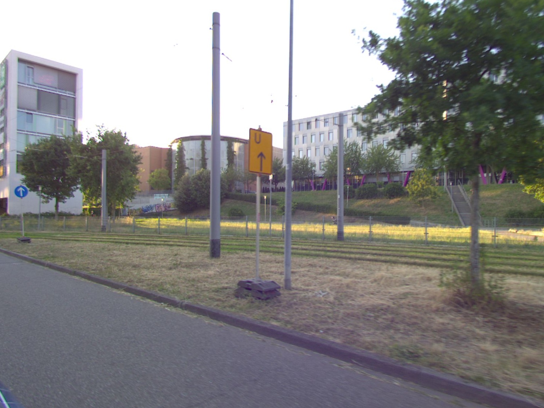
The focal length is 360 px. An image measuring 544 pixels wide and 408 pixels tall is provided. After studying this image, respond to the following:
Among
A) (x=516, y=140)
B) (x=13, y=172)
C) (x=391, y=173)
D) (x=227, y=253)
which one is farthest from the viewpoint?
(x=391, y=173)

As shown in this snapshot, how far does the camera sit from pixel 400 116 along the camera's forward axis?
5.29 meters

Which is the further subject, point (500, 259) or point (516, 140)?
point (500, 259)

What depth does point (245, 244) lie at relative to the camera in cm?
1619

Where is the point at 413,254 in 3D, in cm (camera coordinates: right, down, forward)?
(469, 161, 1181)

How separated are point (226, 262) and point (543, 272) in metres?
7.65

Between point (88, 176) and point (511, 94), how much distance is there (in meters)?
35.3

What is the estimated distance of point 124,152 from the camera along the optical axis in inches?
1436

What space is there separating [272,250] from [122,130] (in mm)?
36202

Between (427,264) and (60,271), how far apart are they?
9750 mm

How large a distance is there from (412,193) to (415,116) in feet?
171

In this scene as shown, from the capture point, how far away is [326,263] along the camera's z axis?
9204mm

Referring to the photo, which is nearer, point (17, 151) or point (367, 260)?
point (367, 260)

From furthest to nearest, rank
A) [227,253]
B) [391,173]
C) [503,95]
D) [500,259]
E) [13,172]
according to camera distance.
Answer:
1. [391,173]
2. [13,172]
3. [227,253]
4. [500,259]
5. [503,95]

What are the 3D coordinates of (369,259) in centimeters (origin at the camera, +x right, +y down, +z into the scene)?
(284, 155, 1036)

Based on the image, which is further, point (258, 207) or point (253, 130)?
point (258, 207)

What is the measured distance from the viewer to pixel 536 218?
41.3 meters

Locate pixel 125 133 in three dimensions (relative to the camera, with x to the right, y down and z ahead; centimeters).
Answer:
(-1719, -808, 4321)

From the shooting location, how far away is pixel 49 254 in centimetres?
1370

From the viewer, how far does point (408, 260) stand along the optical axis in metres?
10.2

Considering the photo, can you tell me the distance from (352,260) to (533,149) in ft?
17.9

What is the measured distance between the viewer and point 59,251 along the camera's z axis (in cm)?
1474

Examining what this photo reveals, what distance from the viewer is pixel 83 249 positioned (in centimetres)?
1552
